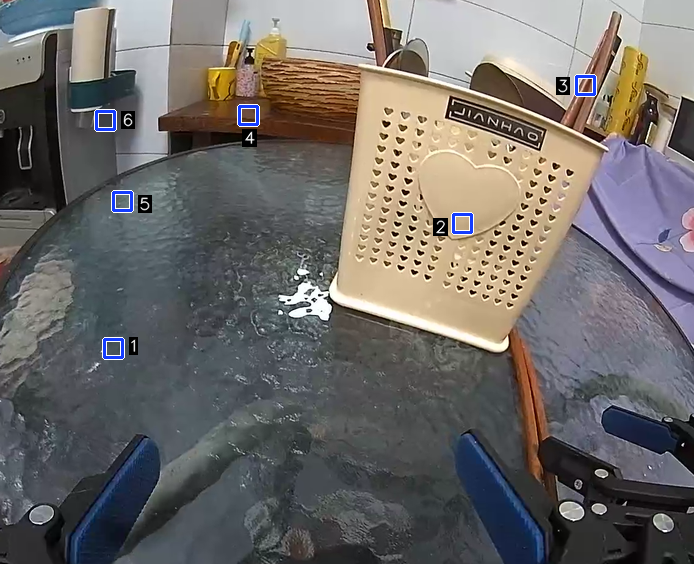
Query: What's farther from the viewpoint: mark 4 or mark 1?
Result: mark 4
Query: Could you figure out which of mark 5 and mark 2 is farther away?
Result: mark 5
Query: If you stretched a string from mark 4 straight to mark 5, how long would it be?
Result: around 551 millimetres
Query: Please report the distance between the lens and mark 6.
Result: around 741 millimetres
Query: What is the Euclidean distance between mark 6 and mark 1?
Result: around 857 millimetres
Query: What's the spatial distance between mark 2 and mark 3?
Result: around 144 millimetres
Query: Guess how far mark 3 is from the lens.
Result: around 190 millimetres
